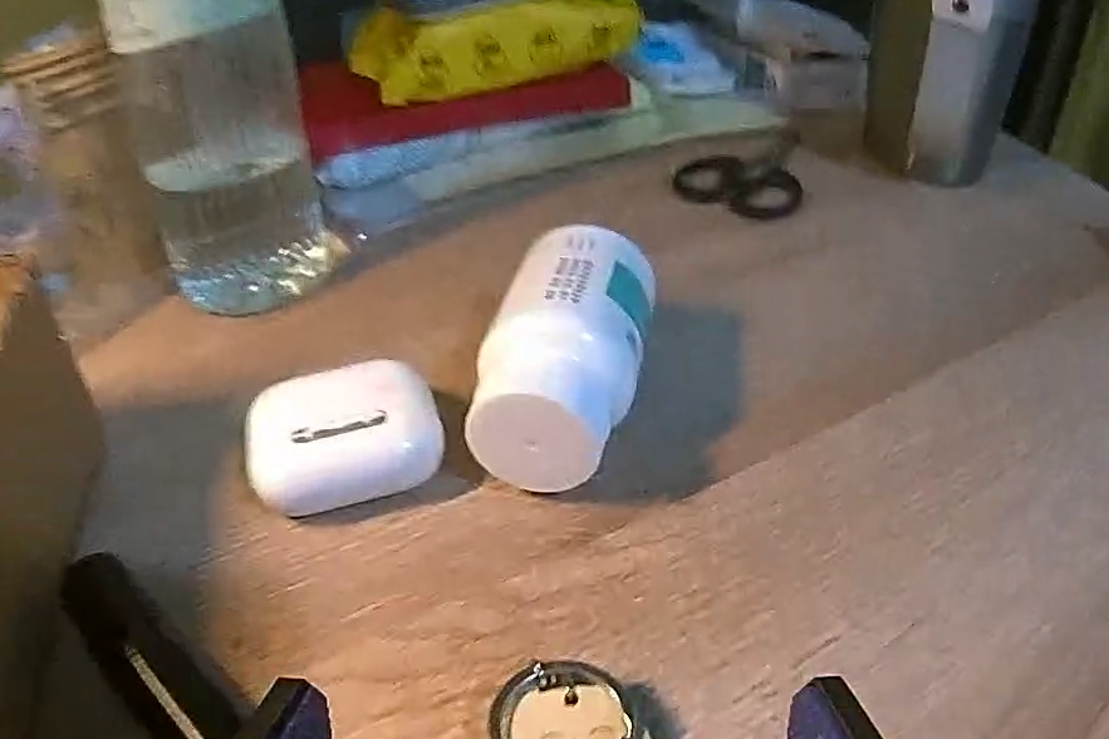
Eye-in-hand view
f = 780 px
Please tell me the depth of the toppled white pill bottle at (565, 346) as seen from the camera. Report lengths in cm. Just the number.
18.5

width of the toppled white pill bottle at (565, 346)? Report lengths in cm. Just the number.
4.0

